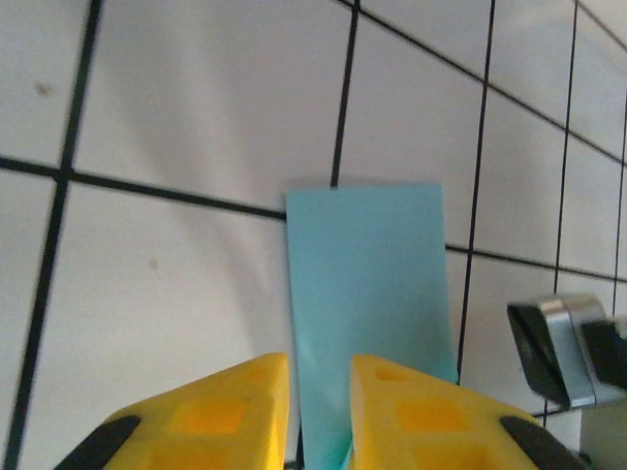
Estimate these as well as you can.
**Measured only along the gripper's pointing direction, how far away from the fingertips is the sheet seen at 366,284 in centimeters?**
8.7

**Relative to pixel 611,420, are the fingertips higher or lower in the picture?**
higher

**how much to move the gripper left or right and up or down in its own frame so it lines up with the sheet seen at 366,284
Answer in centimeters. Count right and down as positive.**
2.3, 3.6

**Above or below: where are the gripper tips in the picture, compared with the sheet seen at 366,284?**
below

